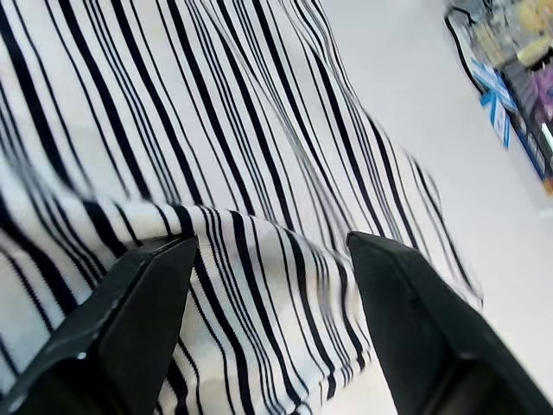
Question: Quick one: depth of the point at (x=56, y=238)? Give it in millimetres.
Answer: It's about 74 millimetres away.

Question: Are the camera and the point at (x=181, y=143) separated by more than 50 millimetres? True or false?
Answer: true

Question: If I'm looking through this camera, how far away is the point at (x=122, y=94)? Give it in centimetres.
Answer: 9.9 centimetres, roughly.

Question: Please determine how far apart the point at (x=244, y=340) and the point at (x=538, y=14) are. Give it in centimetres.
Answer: Just about 63.2 centimetres.

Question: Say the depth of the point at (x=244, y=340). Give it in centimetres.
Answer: About 10.2 centimetres from the camera.

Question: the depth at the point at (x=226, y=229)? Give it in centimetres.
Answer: About 10.7 centimetres.

